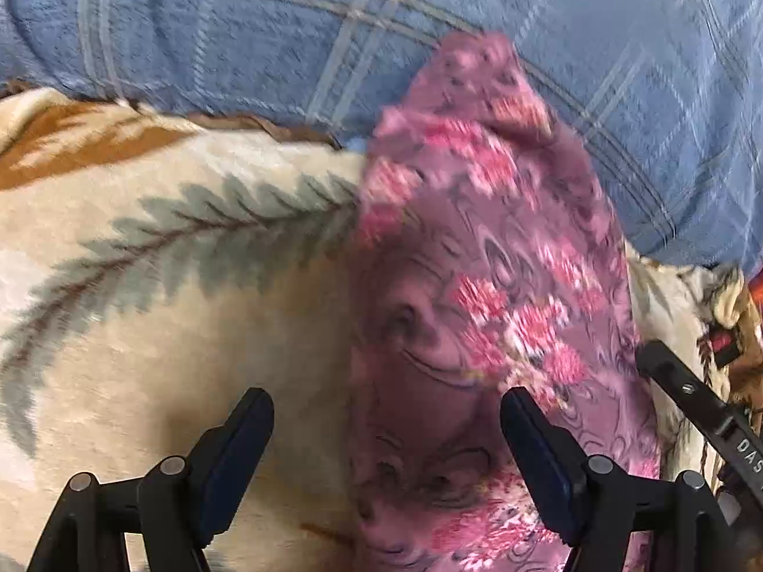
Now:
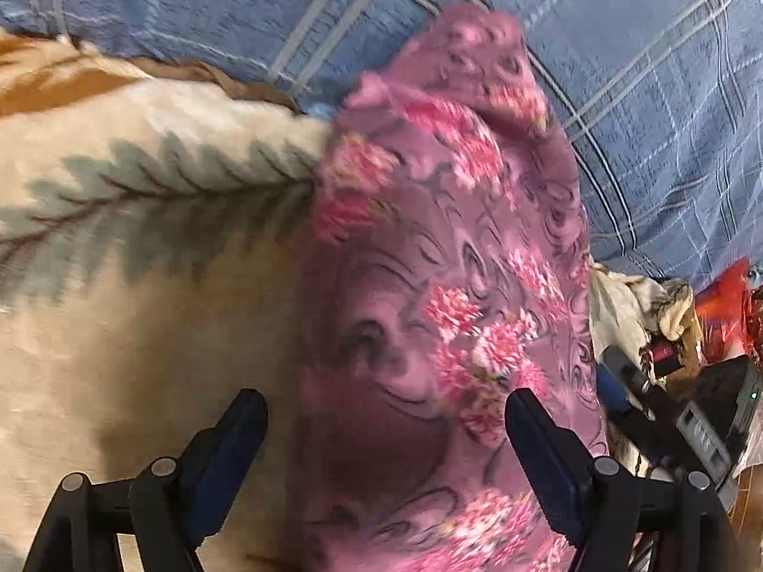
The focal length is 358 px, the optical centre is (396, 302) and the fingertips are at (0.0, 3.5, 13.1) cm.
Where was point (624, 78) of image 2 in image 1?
[622, 68]
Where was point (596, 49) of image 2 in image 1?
[588, 47]
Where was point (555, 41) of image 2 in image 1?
[548, 48]
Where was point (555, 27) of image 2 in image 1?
[544, 35]
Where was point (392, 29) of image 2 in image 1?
[403, 67]
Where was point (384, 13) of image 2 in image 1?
[393, 55]
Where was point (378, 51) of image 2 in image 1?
[395, 88]
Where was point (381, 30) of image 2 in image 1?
[394, 69]
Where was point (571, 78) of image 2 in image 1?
[572, 79]
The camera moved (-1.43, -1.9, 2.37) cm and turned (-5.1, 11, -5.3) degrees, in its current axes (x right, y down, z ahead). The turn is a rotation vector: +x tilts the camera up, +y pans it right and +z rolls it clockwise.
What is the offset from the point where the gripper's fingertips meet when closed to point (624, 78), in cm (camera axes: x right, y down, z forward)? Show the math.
In image 1: (622, 68)
Lens distortion: too large to triangulate
Depth by eye ≈ 18.6 cm
Right of the camera ≈ 17.0 cm
Down from the camera ≈ -16.7 cm
Offset = (right, down, depth) − fingertips = (17.0, -16.7, 18.6) − (0.0, 3.5, 13.1) = (17.0, -20.2, 5.5) cm
Between the fingers? no
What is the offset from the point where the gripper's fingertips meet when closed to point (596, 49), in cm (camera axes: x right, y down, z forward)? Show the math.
In image 1: (588, 47)
Lens distortion: too large to triangulate
Depth by eye ≈ 16.6 cm
Right of the camera ≈ 13.4 cm
Down from the camera ≈ -17.0 cm
Offset = (right, down, depth) − fingertips = (13.4, -17.0, 16.6) − (0.0, 3.5, 13.1) = (13.4, -20.5, 3.5) cm
Between the fingers? no
